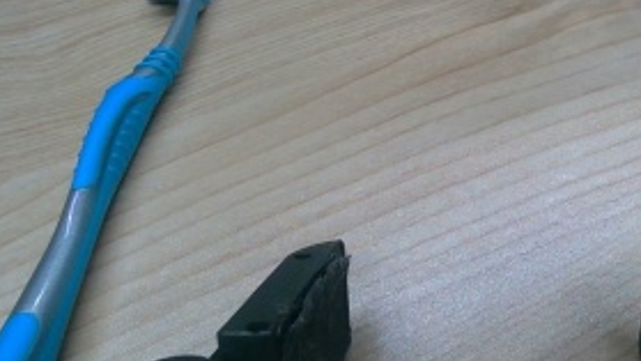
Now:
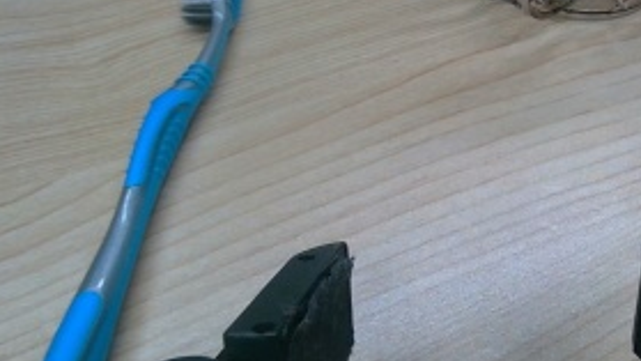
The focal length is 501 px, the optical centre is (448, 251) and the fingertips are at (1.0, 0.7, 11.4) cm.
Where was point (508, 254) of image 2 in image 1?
[514, 254]
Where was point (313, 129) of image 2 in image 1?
[291, 118]
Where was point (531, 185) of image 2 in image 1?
[540, 173]
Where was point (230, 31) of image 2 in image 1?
[200, 12]
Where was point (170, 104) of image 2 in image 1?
[127, 94]
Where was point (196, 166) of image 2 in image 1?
[158, 164]
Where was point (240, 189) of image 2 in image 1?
[207, 188]
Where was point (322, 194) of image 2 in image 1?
[301, 190]
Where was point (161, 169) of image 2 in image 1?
[117, 168]
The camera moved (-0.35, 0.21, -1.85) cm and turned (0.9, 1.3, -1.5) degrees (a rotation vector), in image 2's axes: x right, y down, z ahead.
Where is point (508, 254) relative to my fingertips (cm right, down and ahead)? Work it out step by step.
Same point in image 1: (514, 254)
Lens distortion: small
With the camera's turn undone = (514, 254) rotated by (-0.9, -1.3, 1.5) degrees = (502, 263)
Parallax in y = 263 - 254 = 9 px, too small to triangulate
Estimated depth ~ 13.6 cm
Right of the camera = (x - centre x) * depth / focal length = (508 - 448) * 13.6 / 501 = 1.6 cm
Down from the camera = (y - centre y) * depth / focal length = (254 - 251) * 13.6 / 501 = 0.1 cm
Offset = (right, down, depth) - fingertips = (1.6, 0.1, 13.6) - (1.0, 0.7, 11.4) = (0.6, -0.6, 2.2) cm
Would closing now pinch that exact spot? no
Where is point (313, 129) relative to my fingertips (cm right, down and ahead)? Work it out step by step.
Same point in image 1: (291, 118)
Lens distortion: small
With the camera's turn undone = (291, 118) rotated by (-0.9, -1.3, 1.5) degrees = (283, 121)
Parallax in x = 283 - 313 = -30 px
Pixels from centre = 283 - 448 = -165 px
Depth = (focal length * move right - pixels from centre * move ahead) / parallax = (501 * (-0.35) - (-165) * (-1.85)) / (-30) = (-175.35 - 305.25) / (-30) = -480.6 / (-30) = 16.0 cm
Right of the camera = (x - centre x) * depth / focal length = (313 - 448) * 16.0 / 501 = -4.3 cm
Down from the camera = (y - centre y) * depth / focal length = (129 - 251) * 16.0 / 501 = -3.9 cm
Offset = (right, down, depth) - fingertips = (-4.3, -3.9, 16.0) - (1.0, 0.7, 11.4) = (-5.3, -4.6, 4.6) cm
Would closing now pinch that exact spot? no
